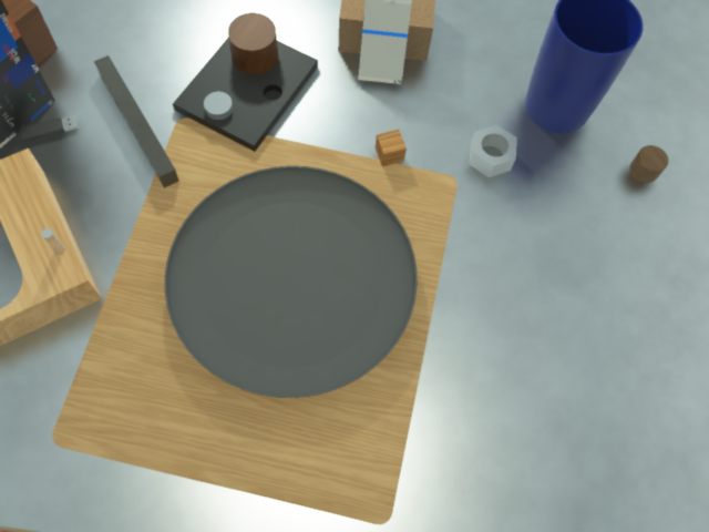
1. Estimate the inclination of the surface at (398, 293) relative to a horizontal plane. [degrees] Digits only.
22
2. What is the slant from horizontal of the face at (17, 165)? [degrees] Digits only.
0
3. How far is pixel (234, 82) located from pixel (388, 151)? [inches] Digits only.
6
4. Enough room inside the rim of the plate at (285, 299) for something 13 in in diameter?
no
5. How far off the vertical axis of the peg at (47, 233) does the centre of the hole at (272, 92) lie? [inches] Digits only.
9
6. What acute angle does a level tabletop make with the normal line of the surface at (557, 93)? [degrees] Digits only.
3
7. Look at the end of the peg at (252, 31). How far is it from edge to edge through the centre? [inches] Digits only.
2
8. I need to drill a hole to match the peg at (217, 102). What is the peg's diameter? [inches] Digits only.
1
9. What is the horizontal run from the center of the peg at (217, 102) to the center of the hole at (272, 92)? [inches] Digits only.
2
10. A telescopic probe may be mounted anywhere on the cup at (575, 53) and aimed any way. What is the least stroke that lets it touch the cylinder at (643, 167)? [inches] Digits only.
2
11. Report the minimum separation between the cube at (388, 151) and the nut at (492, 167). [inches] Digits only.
2
